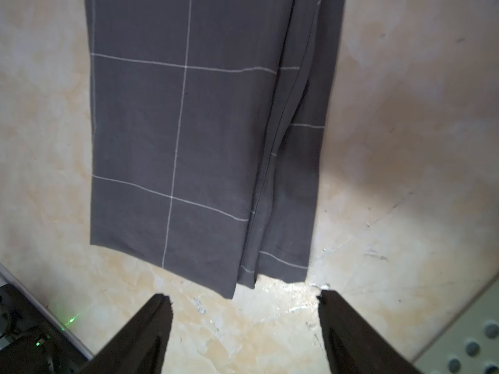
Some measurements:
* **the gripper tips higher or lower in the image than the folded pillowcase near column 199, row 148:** lower
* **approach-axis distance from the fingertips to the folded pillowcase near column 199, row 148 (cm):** 10
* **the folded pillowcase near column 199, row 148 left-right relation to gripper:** left
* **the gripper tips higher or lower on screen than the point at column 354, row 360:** higher
